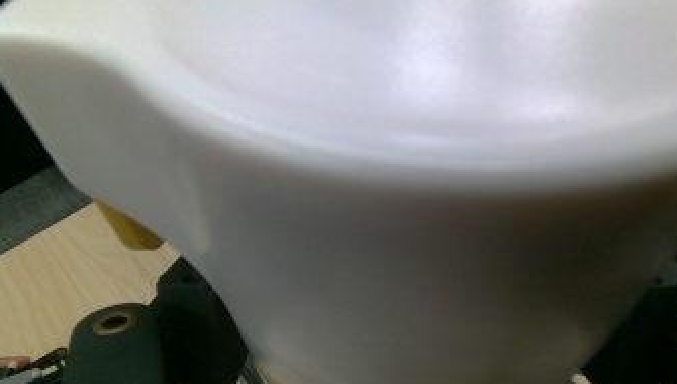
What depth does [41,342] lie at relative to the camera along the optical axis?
0.446 meters

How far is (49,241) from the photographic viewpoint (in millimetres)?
539

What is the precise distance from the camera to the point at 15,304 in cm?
47.9

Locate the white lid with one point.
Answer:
(437,164)

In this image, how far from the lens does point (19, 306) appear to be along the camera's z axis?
1.563 feet

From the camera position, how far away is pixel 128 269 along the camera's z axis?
49.9cm

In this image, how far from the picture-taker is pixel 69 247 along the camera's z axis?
1.738 feet

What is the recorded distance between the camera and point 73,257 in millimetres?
517
